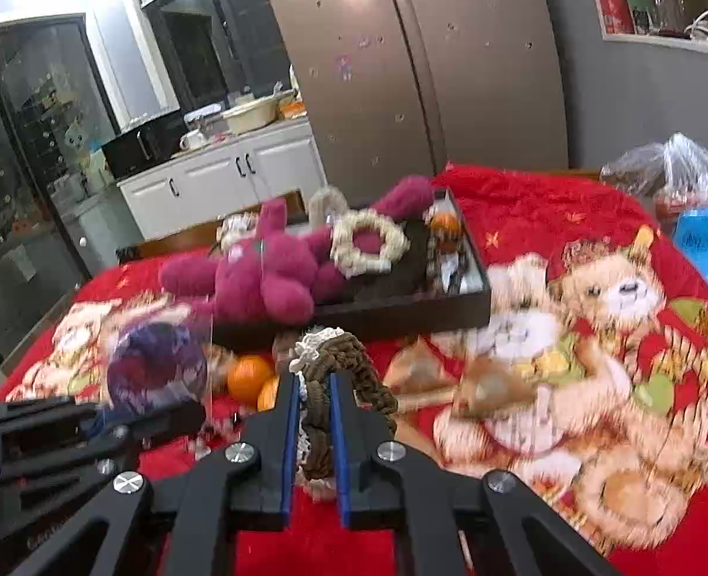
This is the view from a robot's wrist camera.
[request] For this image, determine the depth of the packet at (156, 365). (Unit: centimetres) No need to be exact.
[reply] 15 cm
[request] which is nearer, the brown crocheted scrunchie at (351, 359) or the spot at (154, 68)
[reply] the brown crocheted scrunchie at (351, 359)
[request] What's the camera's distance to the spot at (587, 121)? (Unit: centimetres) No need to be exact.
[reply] 94 cm
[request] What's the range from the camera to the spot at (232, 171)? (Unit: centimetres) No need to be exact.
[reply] 171 cm
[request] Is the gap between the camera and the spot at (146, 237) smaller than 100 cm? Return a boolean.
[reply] false
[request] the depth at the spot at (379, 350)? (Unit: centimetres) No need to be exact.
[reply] 29 cm
